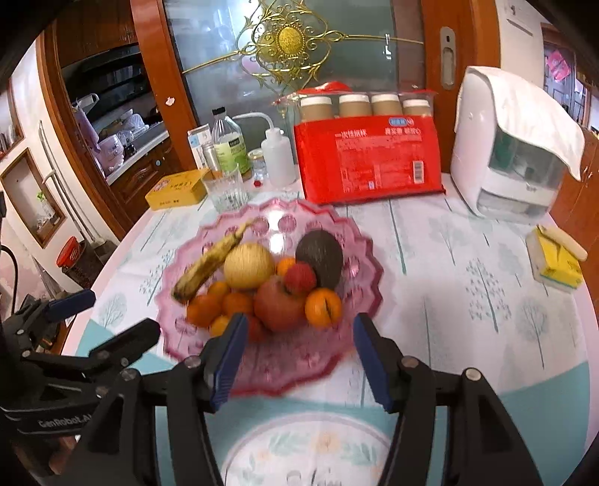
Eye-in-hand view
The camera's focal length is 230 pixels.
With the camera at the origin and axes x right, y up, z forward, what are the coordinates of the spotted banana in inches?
(-4.7, -0.3, 11.3)
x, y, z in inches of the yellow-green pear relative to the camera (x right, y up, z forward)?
(-2.4, -0.4, 10.6)
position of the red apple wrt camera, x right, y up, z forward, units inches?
(-0.9, -2.0, 9.4)
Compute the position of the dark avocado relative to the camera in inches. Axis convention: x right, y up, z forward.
(0.9, 0.1, 10.0)
